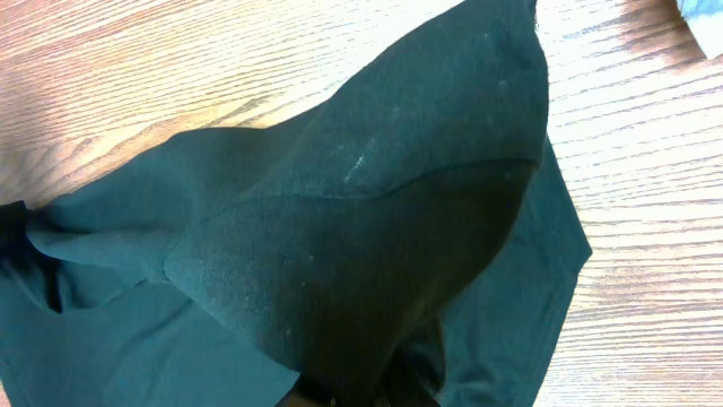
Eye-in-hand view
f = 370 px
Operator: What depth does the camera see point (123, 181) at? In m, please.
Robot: 0.325 meters.
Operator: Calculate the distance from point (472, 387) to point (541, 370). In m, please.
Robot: 0.052 meters.
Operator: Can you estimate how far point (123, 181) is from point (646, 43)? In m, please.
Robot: 0.409 meters.
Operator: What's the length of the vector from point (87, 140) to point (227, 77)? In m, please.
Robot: 0.162 meters.
